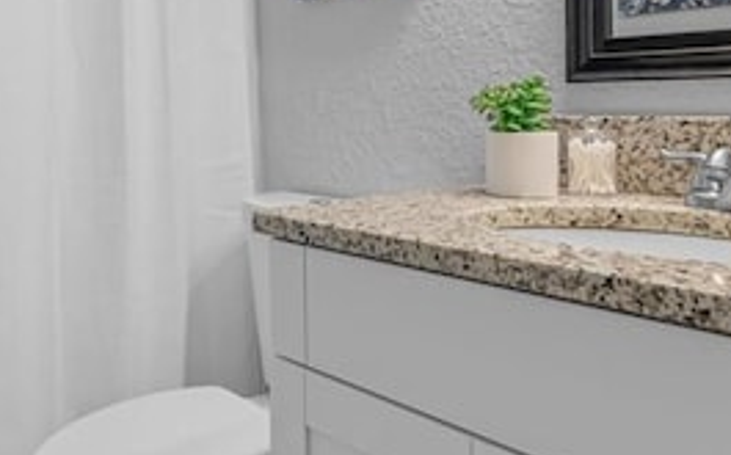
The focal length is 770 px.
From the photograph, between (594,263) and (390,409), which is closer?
(594,263)

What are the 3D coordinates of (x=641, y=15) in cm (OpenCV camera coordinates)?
(42, -34, 124)

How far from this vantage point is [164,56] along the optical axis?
1.72m

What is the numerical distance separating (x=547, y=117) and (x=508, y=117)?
0.21 feet

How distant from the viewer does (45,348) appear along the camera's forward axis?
1.63 m

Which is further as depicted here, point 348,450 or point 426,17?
point 426,17

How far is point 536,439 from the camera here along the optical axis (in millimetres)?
764

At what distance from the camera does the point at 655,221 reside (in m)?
1.09

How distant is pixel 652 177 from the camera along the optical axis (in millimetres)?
1236

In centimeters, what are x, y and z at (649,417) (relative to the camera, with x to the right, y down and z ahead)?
(22, 14, 69)

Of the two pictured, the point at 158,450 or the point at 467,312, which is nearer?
the point at 467,312

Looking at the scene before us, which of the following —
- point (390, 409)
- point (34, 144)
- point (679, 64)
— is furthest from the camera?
point (34, 144)

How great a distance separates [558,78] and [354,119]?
0.51m

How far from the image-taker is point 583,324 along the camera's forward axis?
0.72 metres

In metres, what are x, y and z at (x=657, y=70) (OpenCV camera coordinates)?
(0.43, -0.25, 1.23)

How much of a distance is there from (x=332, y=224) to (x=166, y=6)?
3.36 feet

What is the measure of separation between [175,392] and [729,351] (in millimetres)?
1204

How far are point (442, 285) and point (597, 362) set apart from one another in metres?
0.17

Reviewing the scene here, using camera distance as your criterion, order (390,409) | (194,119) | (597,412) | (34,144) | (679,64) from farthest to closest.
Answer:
(194,119), (34,144), (679,64), (390,409), (597,412)

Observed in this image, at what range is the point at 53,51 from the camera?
60.9 inches

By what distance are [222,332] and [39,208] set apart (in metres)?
0.58

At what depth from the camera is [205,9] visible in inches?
70.5

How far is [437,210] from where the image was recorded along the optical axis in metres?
1.08
